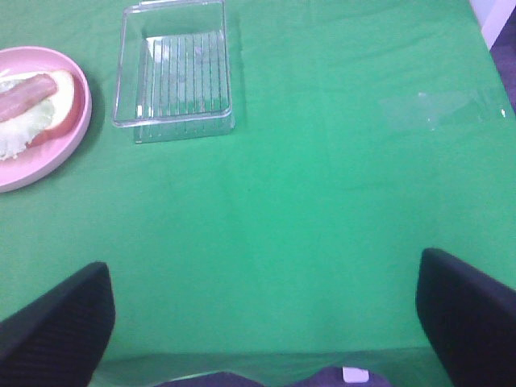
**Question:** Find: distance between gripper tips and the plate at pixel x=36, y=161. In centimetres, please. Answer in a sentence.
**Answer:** Measured at the fingertips, my distance to the plate is 43.1 centimetres.

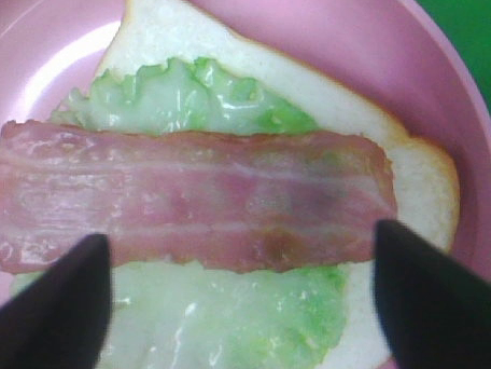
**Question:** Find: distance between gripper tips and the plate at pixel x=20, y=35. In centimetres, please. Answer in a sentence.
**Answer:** Measured at the fingertips, my distance to the plate is 12.2 centimetres.

